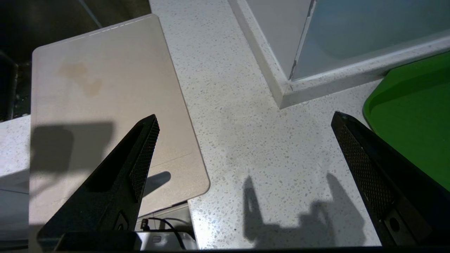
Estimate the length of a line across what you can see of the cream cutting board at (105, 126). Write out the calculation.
Physical span ≈ 25.3 cm
Opposite edges: (30, 149), (185, 103)
Span in the image = √((185 - 30)² + (149 - 103)²) = 162 px
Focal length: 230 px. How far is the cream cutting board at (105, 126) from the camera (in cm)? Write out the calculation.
Distance from the camera = focal length × physical span / span in the image = 230 × 25.3 / 162 = 35.9 cm
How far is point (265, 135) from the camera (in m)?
0.339
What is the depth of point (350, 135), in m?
0.098
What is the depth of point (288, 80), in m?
0.328
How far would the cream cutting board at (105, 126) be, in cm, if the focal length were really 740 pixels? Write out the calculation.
Distance from the camera = focal length × physical span / span in the image = 740 × 25.3 / 162 = 115.6 cm
